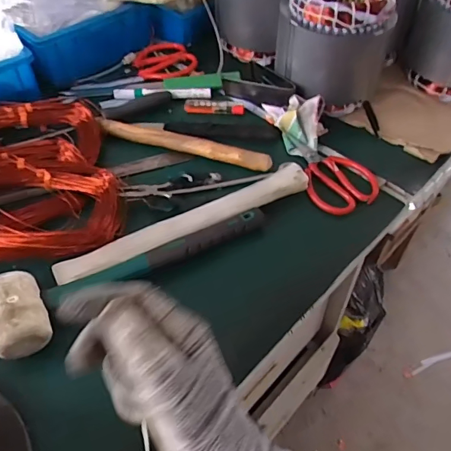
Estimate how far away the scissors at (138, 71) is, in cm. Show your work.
Edge pixels: (60, 94), (197, 60)
True size parallel to the image plane ≈ 22.5 cm
Size in the image = √((197 - 60)² + (94 - 60)²) = 141 px
Focal length ≈ 450 px
Depth = focal length · true size / size in the image = 450 · 22.5 / 141 = 71.8 cm
